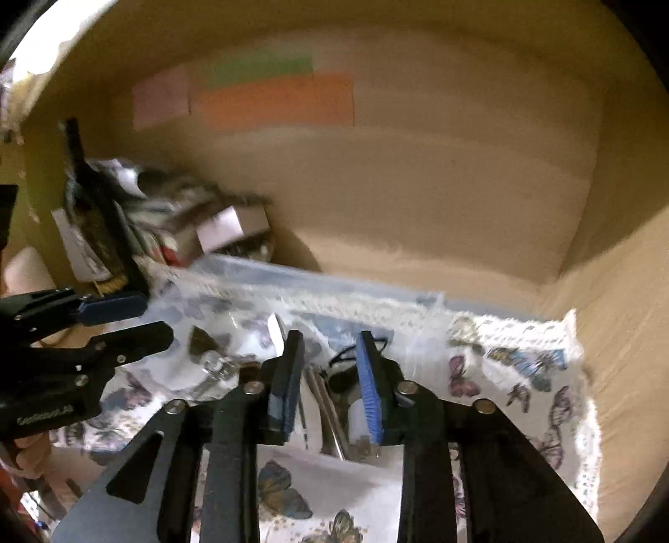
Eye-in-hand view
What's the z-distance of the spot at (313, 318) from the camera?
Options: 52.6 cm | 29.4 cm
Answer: 29.4 cm
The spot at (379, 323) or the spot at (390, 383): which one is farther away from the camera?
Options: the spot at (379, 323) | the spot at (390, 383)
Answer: the spot at (379, 323)
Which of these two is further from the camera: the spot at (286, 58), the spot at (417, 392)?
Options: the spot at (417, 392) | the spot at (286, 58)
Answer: the spot at (286, 58)
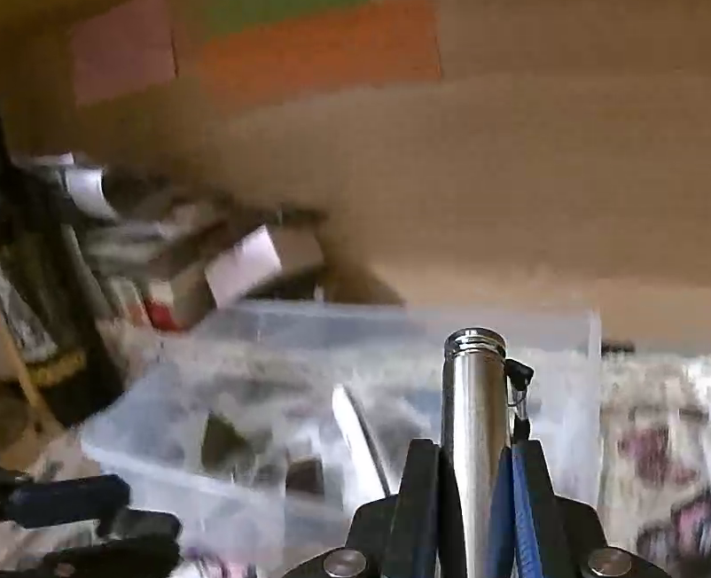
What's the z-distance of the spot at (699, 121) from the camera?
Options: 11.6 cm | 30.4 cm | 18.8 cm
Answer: 30.4 cm
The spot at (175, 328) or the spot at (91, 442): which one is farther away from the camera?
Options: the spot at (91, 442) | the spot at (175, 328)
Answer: the spot at (175, 328)
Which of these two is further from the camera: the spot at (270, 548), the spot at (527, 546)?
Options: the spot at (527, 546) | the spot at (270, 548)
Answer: the spot at (270, 548)
